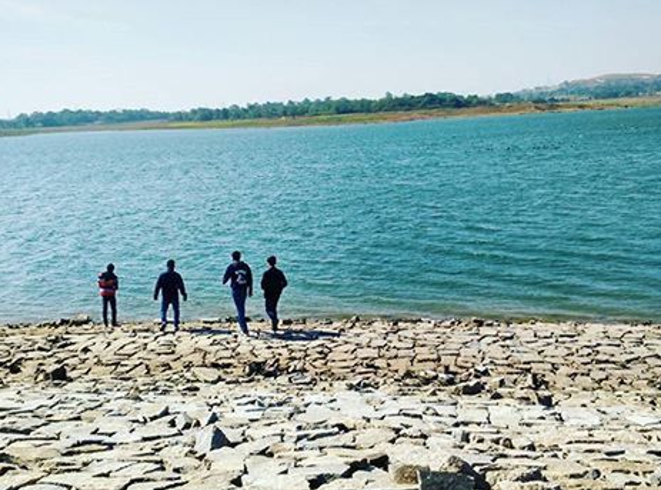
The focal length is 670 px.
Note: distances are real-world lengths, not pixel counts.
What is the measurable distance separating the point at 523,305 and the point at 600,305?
2.30 meters

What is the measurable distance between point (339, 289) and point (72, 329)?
362 inches

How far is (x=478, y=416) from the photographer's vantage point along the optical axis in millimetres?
9663

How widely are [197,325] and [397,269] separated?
10178 mm

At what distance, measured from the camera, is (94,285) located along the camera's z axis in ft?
85.0

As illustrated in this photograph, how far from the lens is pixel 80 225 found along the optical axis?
133 feet

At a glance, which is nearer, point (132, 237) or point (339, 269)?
point (339, 269)

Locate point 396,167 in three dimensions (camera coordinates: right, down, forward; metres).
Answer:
(6.95, -8.16, 70.90)

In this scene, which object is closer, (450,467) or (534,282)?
(450,467)

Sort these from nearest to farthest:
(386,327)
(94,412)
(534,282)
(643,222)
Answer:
(94,412), (386,327), (534,282), (643,222)

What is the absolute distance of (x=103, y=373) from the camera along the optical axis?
13.1 m

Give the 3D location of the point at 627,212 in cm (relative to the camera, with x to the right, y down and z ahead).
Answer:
(1563, -173, 3545)

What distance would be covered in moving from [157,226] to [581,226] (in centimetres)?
2293

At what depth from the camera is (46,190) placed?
64.8 m

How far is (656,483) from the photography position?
667 centimetres

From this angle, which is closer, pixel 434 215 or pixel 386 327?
pixel 386 327

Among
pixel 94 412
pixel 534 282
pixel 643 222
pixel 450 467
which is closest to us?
pixel 450 467

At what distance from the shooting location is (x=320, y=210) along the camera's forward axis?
42154mm

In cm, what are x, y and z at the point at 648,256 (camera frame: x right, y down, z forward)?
(1222, 44, 2587)

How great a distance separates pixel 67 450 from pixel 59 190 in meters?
61.4

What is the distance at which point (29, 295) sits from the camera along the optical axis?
24.6 meters

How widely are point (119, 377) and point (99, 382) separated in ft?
1.83

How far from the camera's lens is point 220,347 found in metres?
15.1
